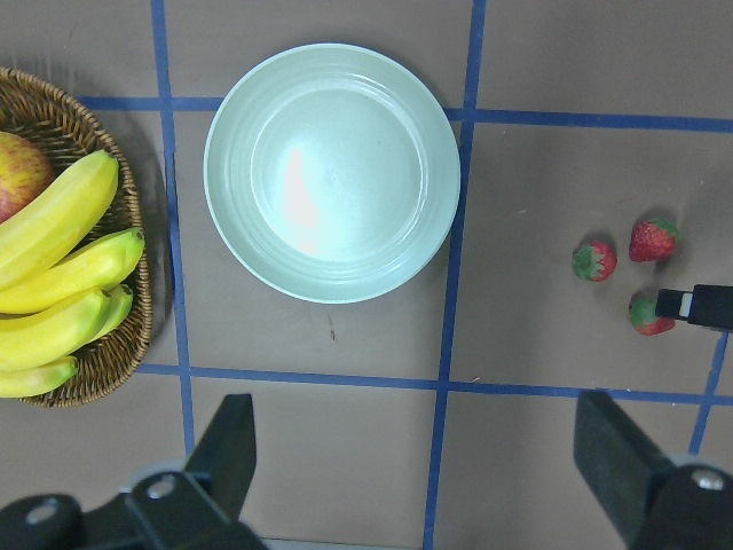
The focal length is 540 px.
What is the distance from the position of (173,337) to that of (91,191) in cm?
15.6

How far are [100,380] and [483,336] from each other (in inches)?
13.26

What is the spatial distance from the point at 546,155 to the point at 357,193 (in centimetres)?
15.2

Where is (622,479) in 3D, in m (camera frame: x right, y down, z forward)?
(0.054, 0.045, 0.117)

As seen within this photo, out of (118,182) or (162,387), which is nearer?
(118,182)

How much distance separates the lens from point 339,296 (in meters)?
0.437

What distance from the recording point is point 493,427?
0.497 m

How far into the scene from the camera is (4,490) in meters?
0.545

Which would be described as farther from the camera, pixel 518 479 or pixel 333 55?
pixel 518 479

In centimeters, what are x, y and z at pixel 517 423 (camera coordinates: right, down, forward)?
(13.0, 13.8, 49.5)

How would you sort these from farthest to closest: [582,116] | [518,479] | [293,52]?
[518,479]
[582,116]
[293,52]

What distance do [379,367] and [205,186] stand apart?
214 millimetres

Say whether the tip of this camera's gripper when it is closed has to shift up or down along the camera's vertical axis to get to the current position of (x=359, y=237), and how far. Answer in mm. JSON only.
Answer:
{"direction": "up", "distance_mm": 68}

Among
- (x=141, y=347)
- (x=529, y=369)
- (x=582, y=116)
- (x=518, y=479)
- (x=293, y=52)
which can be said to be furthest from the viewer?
(x=518, y=479)

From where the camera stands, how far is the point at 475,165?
42.5cm

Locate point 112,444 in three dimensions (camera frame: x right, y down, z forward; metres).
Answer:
(-0.256, 0.166, 0.520)

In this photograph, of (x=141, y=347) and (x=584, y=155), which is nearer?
(x=584, y=155)

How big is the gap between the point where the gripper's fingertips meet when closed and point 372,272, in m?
0.282

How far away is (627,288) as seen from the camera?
0.451 m

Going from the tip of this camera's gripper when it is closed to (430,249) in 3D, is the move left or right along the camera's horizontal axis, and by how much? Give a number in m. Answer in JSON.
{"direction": "right", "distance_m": 0.031}

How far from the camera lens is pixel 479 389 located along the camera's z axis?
1.592 ft

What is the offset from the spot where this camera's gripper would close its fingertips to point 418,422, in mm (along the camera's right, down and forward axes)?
(28, 100, 339)

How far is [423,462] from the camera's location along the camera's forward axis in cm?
51.2

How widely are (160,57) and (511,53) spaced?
26.6 centimetres

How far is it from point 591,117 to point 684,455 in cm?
32.6

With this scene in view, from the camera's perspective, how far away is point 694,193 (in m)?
0.426

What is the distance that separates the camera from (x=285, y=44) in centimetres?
40.4
